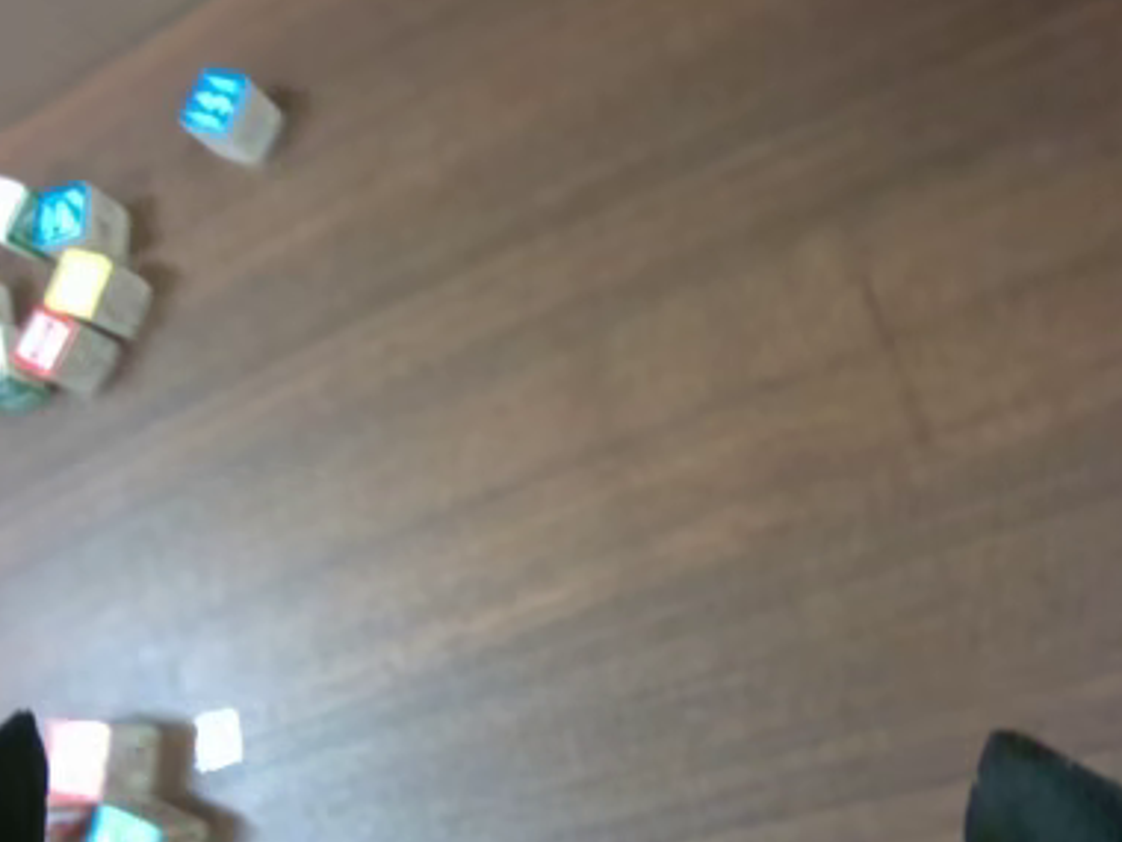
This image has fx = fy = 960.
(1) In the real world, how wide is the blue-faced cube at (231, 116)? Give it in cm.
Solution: 4.3 centimeters
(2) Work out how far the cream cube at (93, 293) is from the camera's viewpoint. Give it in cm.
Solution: 44.3 centimeters
